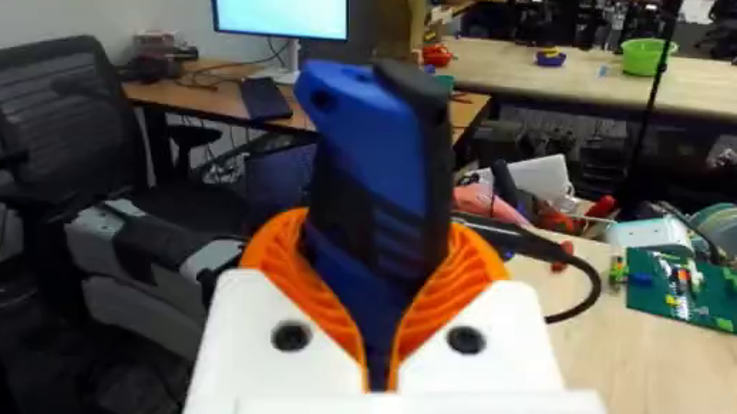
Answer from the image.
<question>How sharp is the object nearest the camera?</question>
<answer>It's blurry.</answer>
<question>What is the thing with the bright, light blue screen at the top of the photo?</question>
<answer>It is a computer monitor on a white stand.</answer>
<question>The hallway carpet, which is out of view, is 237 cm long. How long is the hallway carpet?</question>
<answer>The hallway carpet is 237 cm long.</answer>
<question>Estimate the distance between the camera and pixel x=39, y=357. No need to be exact.</question>
<answer>178 cm</answer>
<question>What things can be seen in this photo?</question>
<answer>There is a blue and black object held in a gripper, a monitor, a mesh-backed chair, desks, a green basket and a cluttered table.</answer>
<question>please estimate depth for the point at x=690, y=292
No need to be exact.</question>
<answer>72 cm</answer>
